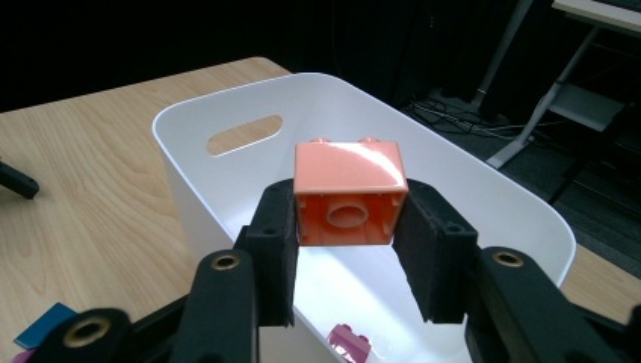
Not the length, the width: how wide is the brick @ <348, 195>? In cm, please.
About 3.1 centimetres

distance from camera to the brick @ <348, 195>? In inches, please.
About 3.6 inches

